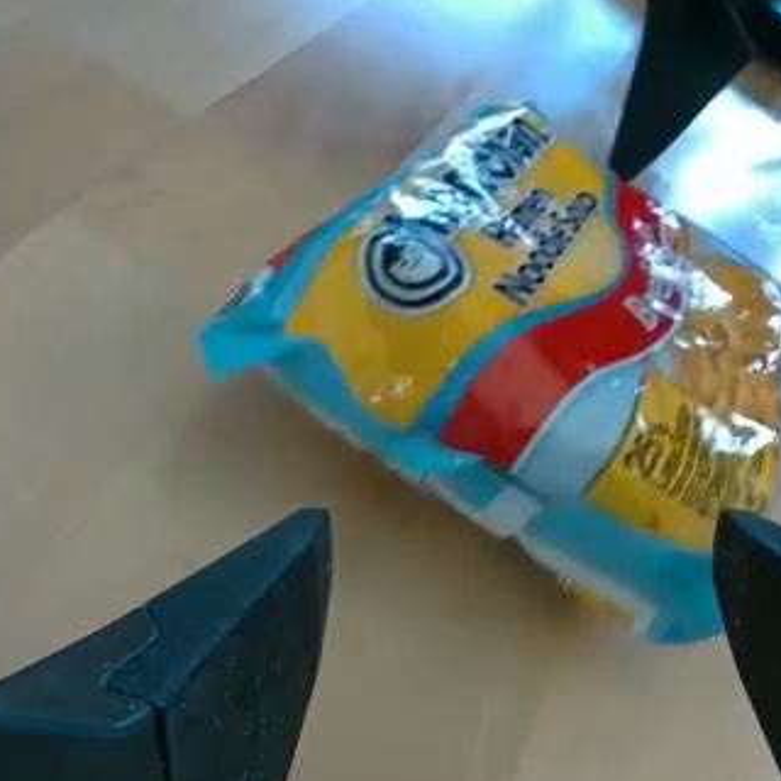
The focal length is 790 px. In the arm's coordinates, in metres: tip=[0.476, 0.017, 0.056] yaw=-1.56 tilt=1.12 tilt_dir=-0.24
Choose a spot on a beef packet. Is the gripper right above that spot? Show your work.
Beef packet: pixel (511, 362)
Spot straight below the gripper: (364, 677)
Gap right in the image ~ 0.010 m
Gap up in the image ~ 0.050 m
Image right, in the arm's axes = (cos(yaw), sin(yaw)) = (cos(-1.56), sin(-1.56)) = (0.011, -1.000)
Image up, in the arm's axes = (-sin(yaw), cos(yaw)) = (1.000, 0.011)
Move = gap right * image right + gap up * image up = 0.010 * (0.011, -1.000) + 0.050 * (1.000, 0.011) = (0.050, -0.009) m
Target = tip + move = (0.476, 0.017) + (0.050, -0.009) = (0.526, 0.008) m
Distance to move = sqrt(0.050**2 + (-0.009)**2) = 0.051 m
Lined up (within 0.02 m)? 0.051 >= 0.02, so no
